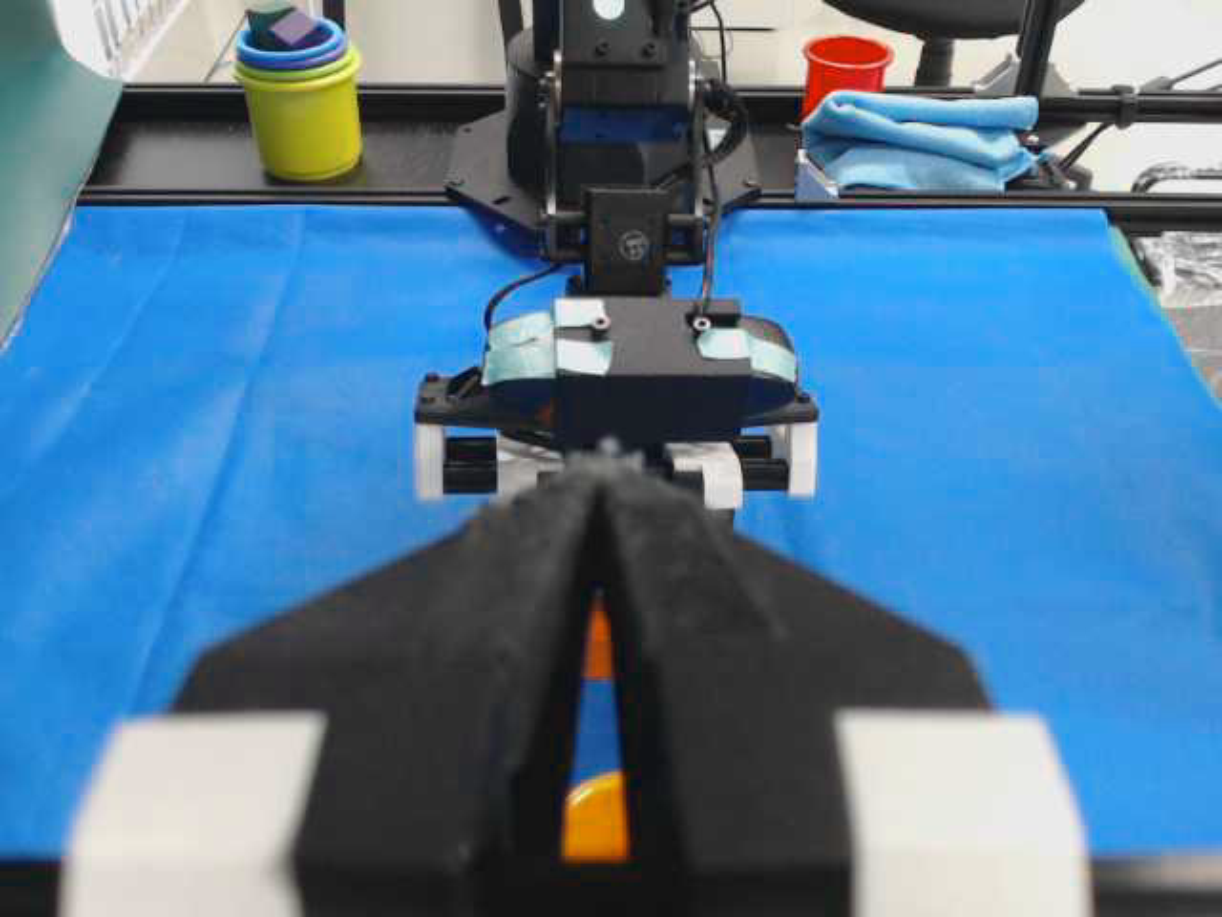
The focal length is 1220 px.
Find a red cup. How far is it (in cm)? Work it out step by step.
Location: (848, 71)
Opposite edges: (806, 76), (884, 80)
Span in the image = sqrt((884 - 806)^2 + (80 - 76)^2) = 78 px
Actual span: about 5.7 cm
Distance = focal length * actual span / span in the image = 1220 * 5.7 / 78 = 89.2 cm
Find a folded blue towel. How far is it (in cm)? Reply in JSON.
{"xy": [921, 136], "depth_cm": 82.6}
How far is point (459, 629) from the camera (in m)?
0.071
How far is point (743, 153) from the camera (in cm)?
82.9
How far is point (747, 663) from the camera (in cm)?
6.6
